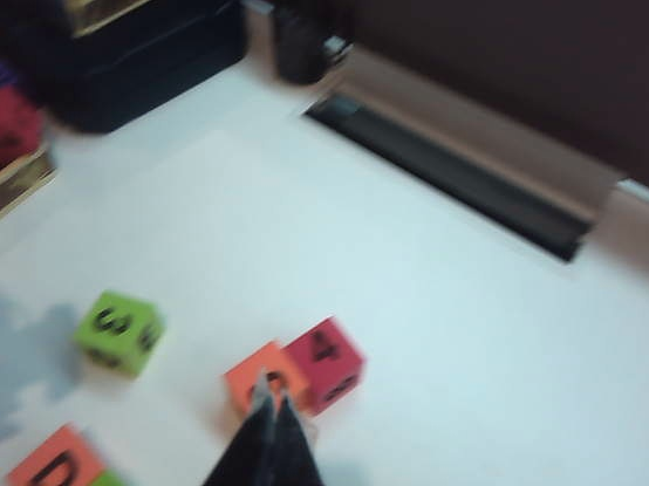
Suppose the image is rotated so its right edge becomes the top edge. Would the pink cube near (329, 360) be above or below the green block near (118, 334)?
above
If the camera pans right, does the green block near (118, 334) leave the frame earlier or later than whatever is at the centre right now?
earlier
